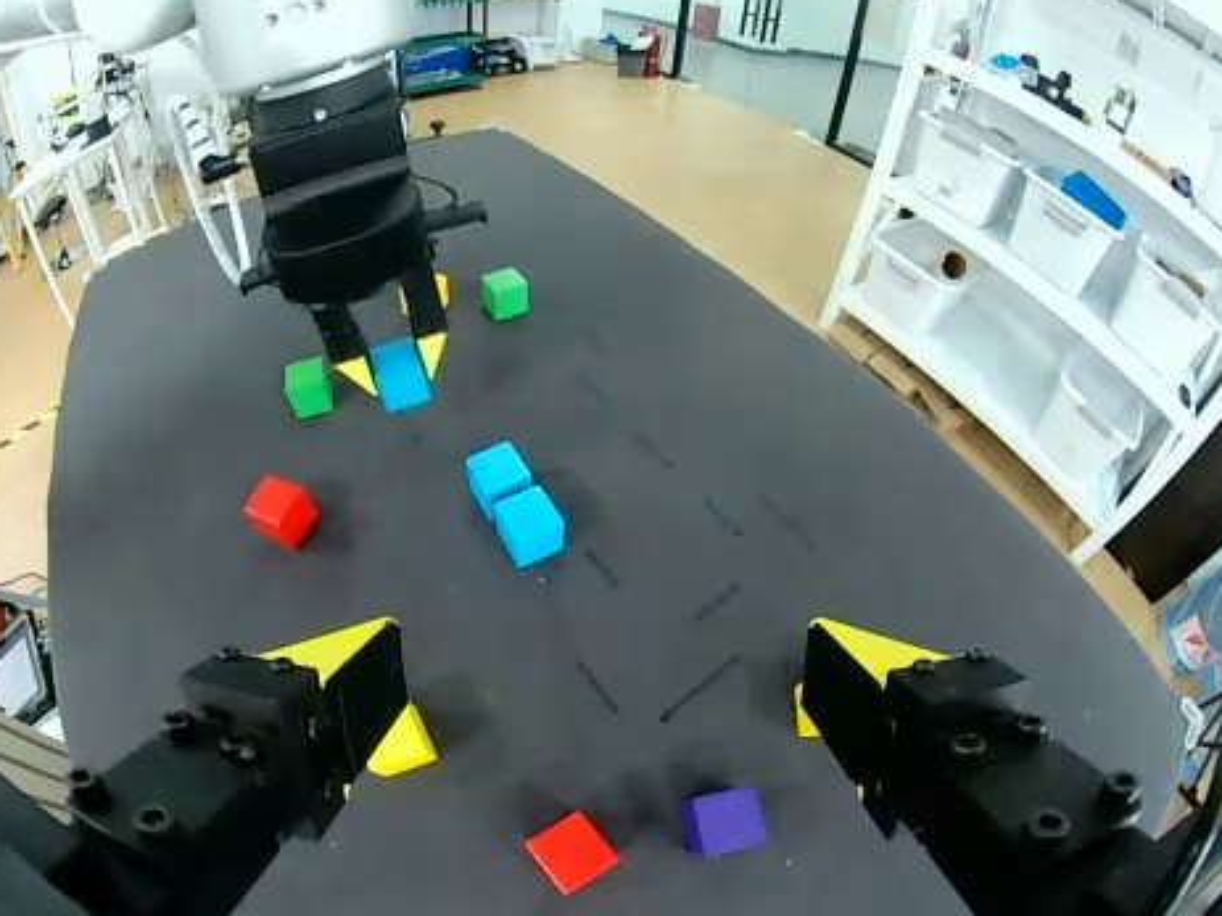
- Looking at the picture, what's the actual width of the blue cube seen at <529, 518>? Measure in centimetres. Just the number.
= 3.5
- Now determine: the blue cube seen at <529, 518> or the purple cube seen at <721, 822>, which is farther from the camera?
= blue cube
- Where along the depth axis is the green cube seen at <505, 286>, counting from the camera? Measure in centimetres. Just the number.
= 44.3
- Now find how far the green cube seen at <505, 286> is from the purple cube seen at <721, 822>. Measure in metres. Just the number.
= 0.407
